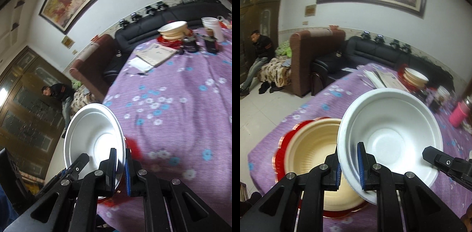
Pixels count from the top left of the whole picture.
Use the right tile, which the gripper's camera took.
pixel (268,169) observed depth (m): 0.15
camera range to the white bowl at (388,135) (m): 0.15
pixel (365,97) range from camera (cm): 12
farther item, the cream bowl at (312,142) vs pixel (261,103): pixel (261,103)
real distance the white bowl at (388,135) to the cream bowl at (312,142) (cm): 12
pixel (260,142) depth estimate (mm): 187
